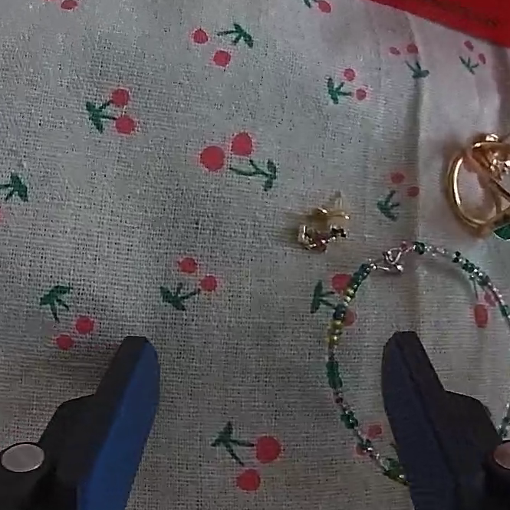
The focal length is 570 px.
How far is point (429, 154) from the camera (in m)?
0.153
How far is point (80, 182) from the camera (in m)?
0.122
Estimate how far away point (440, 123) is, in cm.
15.8
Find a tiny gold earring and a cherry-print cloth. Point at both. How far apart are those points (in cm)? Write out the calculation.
Tiny gold earring: pixel (324, 225), depth ≈ 13.8 cm
Cherry-print cloth: pixel (21, 52), depth ≈ 12.2 cm
Offset across the image ≈ 8.3 cm
Depth offset = 13.8 − 12.2 = 1.6 cm
Straight-line distance = √(offset across the image² + depth offset²) = √(8.3² + 1.6²) = 8.5 cm
